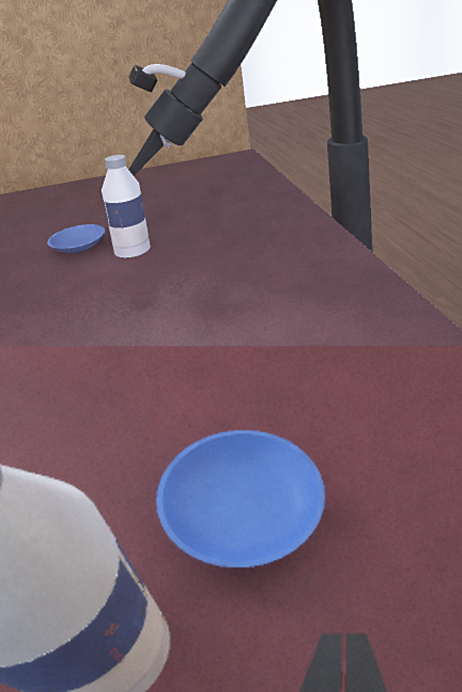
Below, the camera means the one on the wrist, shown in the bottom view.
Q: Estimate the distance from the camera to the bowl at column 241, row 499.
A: about 10.8 in
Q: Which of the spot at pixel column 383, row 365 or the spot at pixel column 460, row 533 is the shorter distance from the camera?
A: the spot at pixel column 460, row 533
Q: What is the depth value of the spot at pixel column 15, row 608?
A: about 5.3 in
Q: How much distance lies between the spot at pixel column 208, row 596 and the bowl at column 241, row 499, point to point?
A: about 2.3 in
